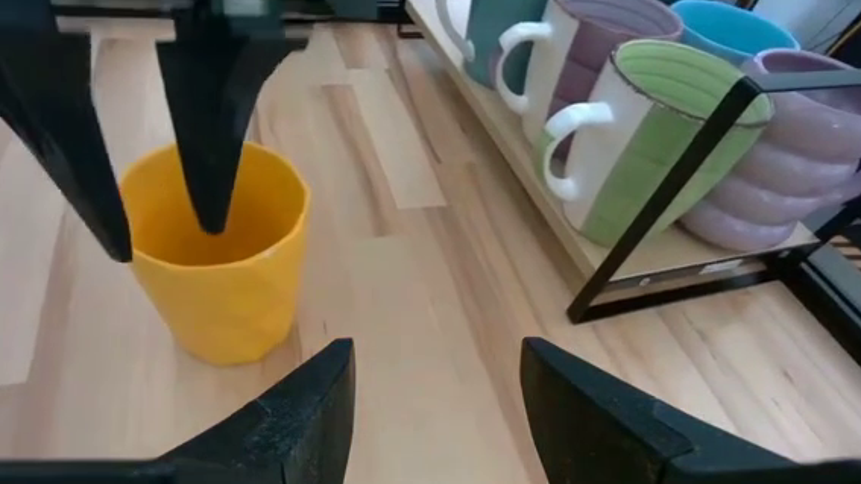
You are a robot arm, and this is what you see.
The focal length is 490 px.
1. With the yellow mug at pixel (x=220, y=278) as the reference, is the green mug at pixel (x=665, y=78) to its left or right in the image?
Right
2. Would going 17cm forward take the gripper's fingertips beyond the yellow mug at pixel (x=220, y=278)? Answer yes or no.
Yes
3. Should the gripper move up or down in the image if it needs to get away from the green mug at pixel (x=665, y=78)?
Down
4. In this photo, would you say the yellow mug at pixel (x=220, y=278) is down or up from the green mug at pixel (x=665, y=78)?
Down
